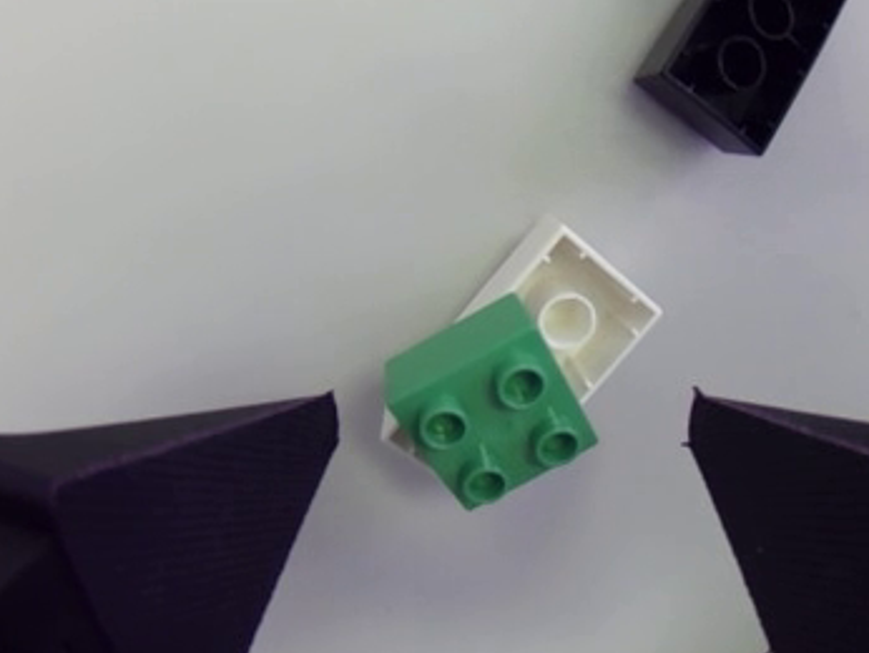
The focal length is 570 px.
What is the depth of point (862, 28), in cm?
14.0
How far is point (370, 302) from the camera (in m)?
0.139
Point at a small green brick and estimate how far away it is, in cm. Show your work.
Pixel: (480, 400)
Endpoints: (416, 446), (558, 366)
Span in the image = √((558 - 416)² + (446 - 366)²) = 163 px
Real span ≈ 3.0 cm
Depth = focal length × real span / span in the image = 570 × 3.0 / 163 = 10.5 cm
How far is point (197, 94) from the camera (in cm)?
12.2
